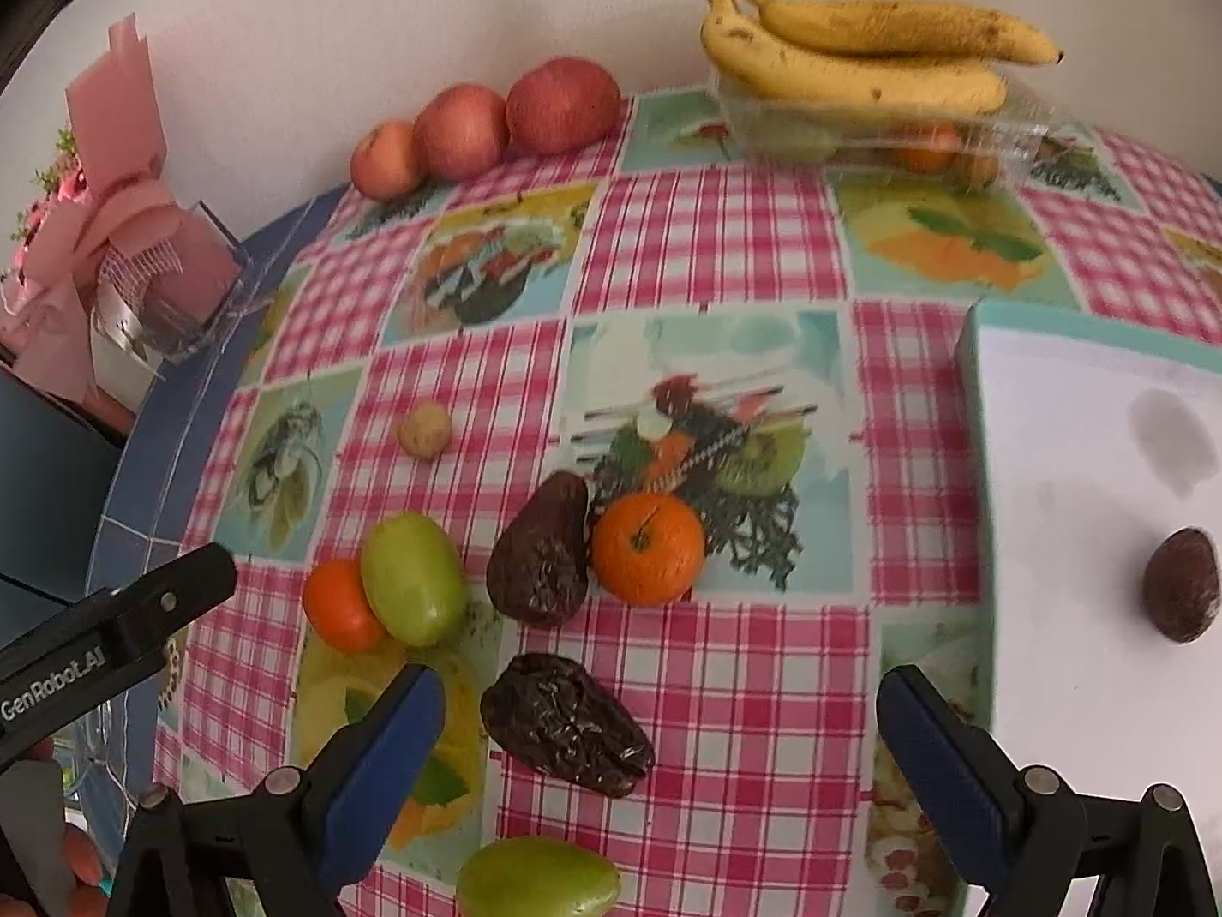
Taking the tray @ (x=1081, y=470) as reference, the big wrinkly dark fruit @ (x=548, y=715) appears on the left side in the photo.
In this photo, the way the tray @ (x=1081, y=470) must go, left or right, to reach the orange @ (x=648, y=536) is left.
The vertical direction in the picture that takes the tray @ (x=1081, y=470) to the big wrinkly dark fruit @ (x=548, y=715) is down.
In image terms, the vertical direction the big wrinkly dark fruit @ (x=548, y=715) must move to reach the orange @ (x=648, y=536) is up.
